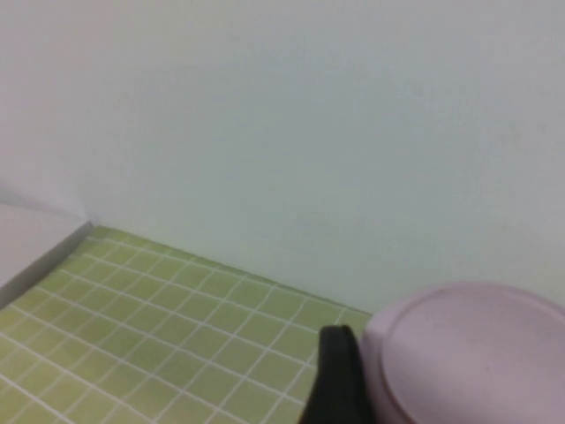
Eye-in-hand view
- Would you say the point at (501, 238) is behind the point at (246, 312), depth-wise, from the camera's view?
- No
- Would the point at (378, 233) be farther from the viewpoint than the point at (337, 78)?
- Yes
- Give the depth of the point at (478, 133) relative to the camera. A rough figure will do.
- 386 millimetres
- Tell me which of the point at (445, 255) and the point at (88, 77) sits nearer to the lens.
- The point at (445, 255)
